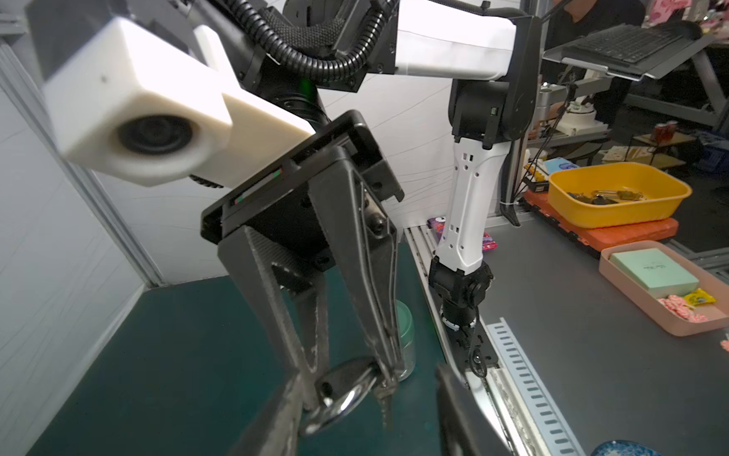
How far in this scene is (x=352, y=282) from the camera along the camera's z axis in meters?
0.113

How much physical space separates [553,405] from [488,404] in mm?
92

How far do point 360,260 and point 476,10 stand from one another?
0.307m

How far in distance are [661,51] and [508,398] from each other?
26.59 inches

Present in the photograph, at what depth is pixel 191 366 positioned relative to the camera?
0.568 meters

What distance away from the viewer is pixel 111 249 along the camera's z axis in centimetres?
71.1

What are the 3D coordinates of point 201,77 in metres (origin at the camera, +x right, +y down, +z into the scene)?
(-0.048, -0.041, 0.083)

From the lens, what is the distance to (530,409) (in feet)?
1.393

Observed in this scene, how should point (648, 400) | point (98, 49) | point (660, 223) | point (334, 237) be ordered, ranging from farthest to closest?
point (660, 223)
point (648, 400)
point (334, 237)
point (98, 49)

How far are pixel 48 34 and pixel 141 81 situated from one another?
0.031 m

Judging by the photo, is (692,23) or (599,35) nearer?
(599,35)

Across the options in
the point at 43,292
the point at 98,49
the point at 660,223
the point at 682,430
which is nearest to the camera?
the point at 98,49

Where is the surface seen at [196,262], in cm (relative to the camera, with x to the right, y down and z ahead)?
(-47.6, 8.9, 80.8)

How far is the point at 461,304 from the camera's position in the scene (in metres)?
0.478

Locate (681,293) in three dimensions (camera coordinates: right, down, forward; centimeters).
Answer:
(58.2, 11.2, 51.1)

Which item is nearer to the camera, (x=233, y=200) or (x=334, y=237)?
(x=334, y=237)

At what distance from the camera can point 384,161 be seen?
14.5cm

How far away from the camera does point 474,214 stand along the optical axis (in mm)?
413

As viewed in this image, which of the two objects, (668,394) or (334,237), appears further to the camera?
(668,394)

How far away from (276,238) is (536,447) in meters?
0.462

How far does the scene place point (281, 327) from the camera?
118 mm

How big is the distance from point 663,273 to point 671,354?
0.150 metres

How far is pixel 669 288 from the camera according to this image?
50.7 cm
